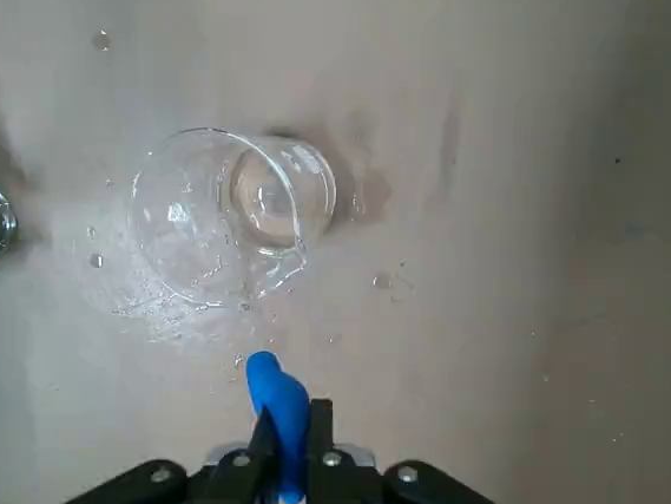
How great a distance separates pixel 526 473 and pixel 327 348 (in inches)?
7.39

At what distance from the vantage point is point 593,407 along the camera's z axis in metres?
0.341

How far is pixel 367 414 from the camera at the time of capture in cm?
37.5

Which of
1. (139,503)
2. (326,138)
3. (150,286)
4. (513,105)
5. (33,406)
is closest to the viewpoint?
(139,503)

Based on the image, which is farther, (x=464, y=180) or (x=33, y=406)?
(x=33, y=406)

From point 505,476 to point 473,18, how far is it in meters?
0.342

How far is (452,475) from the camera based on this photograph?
37.4 centimetres

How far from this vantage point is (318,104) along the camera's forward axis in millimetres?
324

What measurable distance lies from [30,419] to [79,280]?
0.170 meters

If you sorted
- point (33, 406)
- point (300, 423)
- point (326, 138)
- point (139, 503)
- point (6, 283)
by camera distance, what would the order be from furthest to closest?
point (33, 406) > point (6, 283) > point (326, 138) > point (300, 423) > point (139, 503)

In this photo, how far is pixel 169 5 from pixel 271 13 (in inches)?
3.04

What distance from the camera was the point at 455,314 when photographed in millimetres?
342

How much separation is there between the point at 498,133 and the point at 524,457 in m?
0.250

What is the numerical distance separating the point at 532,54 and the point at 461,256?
13.9 centimetres

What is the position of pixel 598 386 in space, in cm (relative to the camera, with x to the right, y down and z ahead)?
(19.3, 9.9, 33.7)

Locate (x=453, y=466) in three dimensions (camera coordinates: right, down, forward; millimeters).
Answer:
(97, 176, 372)

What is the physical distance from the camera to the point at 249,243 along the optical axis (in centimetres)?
35.6

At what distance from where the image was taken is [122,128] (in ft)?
1.159

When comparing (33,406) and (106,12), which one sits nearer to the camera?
(106,12)

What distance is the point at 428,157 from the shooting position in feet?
1.047

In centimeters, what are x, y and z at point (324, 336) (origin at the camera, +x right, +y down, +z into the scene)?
(-0.9, 6.8, 36.5)

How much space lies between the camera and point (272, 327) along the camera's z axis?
0.371m

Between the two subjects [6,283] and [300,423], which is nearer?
[300,423]
